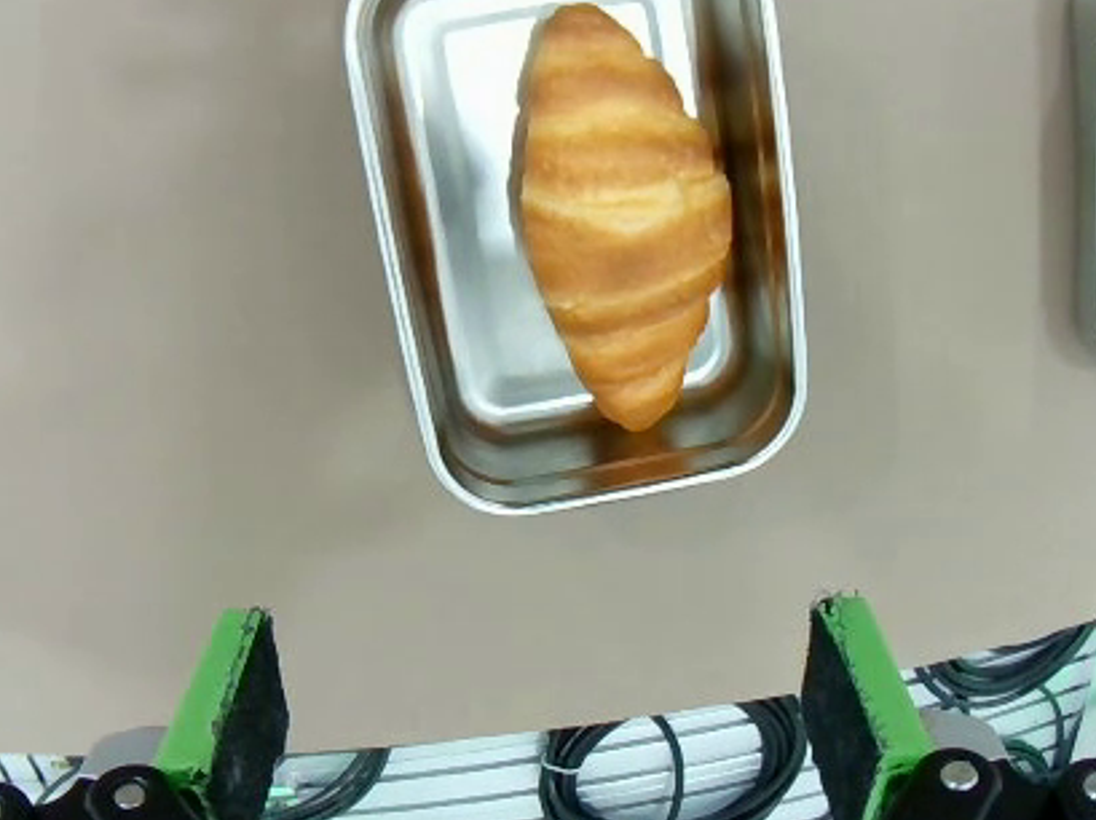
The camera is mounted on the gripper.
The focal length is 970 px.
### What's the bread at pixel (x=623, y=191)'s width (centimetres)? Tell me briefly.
Approximately 6.7 cm.

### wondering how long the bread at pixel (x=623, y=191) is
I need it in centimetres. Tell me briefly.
Maybe 13.6 cm.

